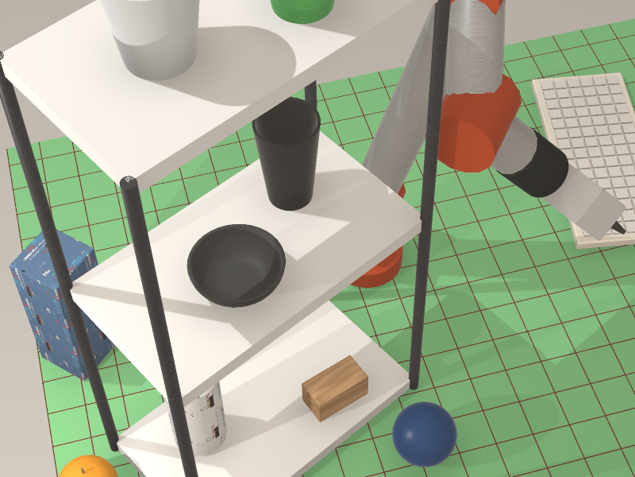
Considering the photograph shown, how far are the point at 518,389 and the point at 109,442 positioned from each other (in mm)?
487

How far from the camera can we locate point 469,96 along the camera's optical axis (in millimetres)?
1149

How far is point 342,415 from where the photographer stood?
56.96 inches

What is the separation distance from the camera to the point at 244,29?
3.178ft

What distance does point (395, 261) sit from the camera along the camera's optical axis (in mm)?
1564

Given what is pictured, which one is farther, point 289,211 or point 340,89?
point 340,89

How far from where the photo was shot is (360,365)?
148.8cm

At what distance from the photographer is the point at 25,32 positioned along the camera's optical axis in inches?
111.99

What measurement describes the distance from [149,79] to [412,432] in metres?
0.600

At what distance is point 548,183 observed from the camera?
123.3cm

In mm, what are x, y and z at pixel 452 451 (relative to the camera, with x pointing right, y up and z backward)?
(153, -239, -1398)

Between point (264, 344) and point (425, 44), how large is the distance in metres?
0.342

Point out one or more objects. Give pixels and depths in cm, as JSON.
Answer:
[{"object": "bowl", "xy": [236, 265], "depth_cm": 120.1}, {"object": "block", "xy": [335, 388], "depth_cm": 142.4}]

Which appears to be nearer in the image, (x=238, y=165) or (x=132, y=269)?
(x=132, y=269)

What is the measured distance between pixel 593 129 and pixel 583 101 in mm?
55

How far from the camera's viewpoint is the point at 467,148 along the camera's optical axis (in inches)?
45.47

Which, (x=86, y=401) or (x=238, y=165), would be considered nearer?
(x=86, y=401)

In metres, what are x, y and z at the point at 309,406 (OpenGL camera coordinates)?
(-0.009, -0.196, -1.446)
